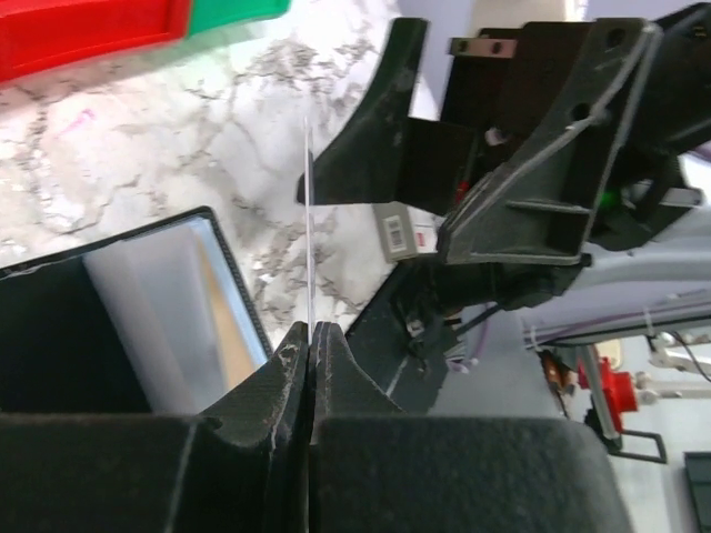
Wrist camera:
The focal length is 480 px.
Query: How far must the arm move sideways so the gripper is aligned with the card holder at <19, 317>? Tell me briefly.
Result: Just about 4.4 inches to the left.
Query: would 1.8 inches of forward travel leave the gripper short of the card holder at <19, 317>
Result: No
